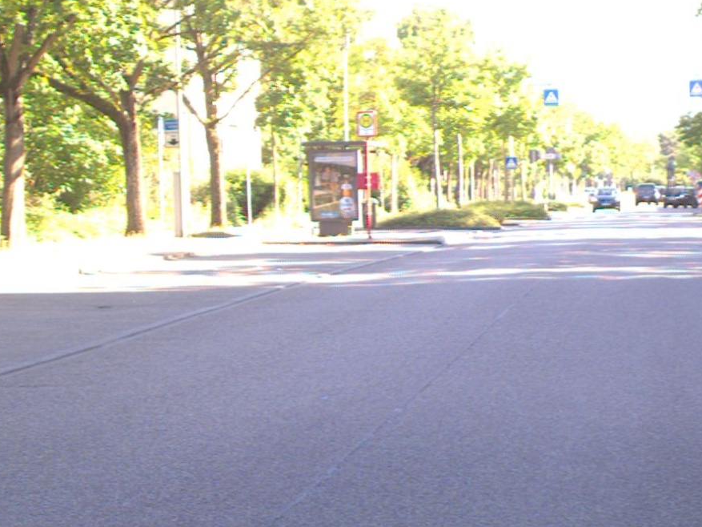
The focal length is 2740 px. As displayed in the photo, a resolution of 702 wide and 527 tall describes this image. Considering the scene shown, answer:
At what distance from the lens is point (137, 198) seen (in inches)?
3064

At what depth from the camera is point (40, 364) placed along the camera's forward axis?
23217 millimetres

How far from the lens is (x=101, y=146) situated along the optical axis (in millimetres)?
73306

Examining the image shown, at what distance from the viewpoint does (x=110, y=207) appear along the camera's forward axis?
7542 cm

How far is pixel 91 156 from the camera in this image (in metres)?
77.1
